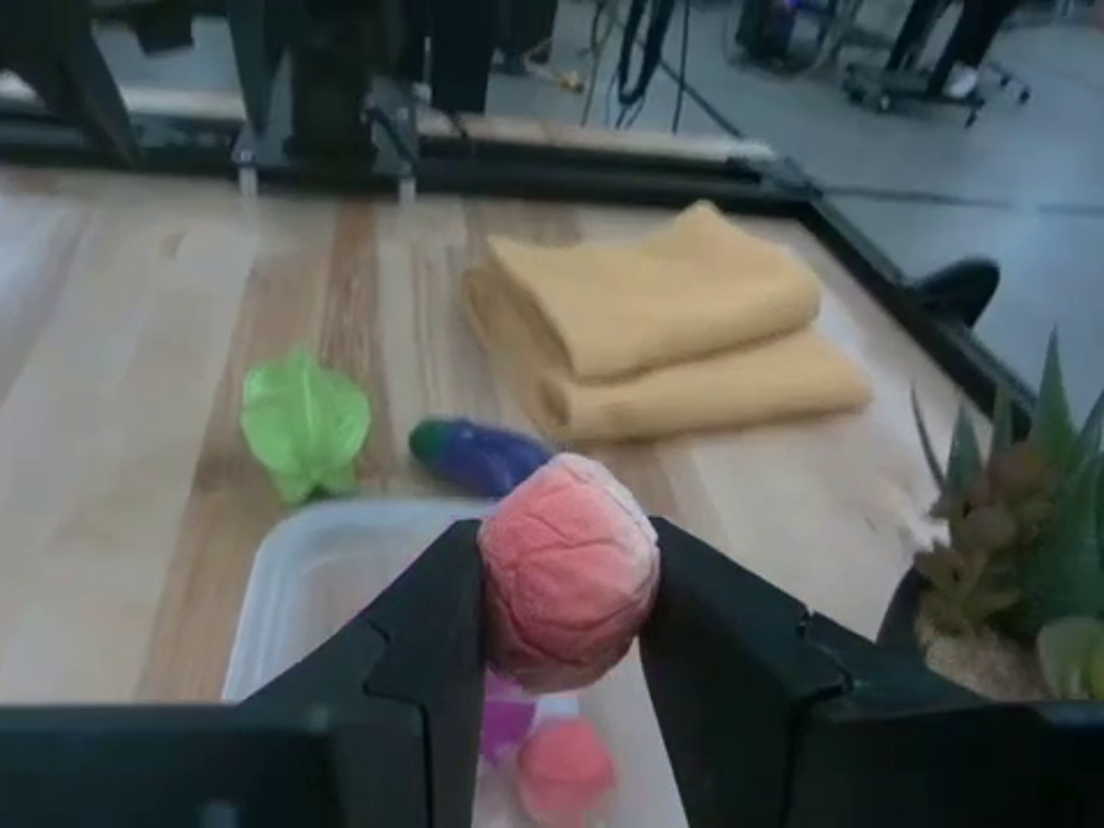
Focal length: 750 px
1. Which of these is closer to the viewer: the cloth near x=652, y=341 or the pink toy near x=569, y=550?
The pink toy.
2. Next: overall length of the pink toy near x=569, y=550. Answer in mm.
29 millimeters.
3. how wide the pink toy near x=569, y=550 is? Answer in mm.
21 millimeters.
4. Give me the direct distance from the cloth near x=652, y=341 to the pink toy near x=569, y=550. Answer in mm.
290 millimeters.
